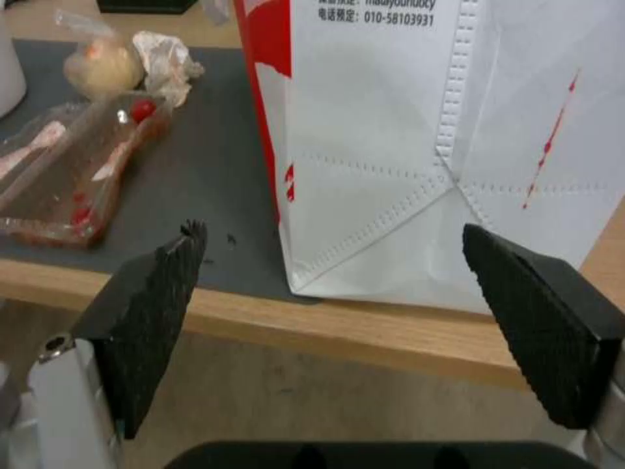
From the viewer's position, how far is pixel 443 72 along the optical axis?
16.0 cm

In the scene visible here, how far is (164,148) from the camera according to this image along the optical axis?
40.2cm

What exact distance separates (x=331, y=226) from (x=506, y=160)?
0.359 ft

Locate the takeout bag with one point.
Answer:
(423, 144)

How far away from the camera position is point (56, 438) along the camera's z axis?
61 millimetres

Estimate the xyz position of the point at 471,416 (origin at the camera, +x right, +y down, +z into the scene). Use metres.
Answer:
(0.476, 0.406, 0.948)

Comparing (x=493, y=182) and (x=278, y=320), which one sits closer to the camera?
(x=493, y=182)

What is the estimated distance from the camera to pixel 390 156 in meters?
0.186

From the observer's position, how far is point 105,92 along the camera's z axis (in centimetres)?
45.0

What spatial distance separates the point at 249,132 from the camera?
16.69 inches

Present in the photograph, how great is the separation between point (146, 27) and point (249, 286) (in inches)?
22.96

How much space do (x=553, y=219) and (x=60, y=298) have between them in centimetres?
39.3

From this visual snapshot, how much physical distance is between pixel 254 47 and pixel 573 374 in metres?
0.197

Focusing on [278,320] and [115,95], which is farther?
[115,95]

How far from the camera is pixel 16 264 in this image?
303 millimetres

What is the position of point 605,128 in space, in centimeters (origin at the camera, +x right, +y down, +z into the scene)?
(14.9, -4.1, 16.0)

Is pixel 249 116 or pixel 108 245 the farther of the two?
pixel 249 116

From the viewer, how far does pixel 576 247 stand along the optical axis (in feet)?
0.656
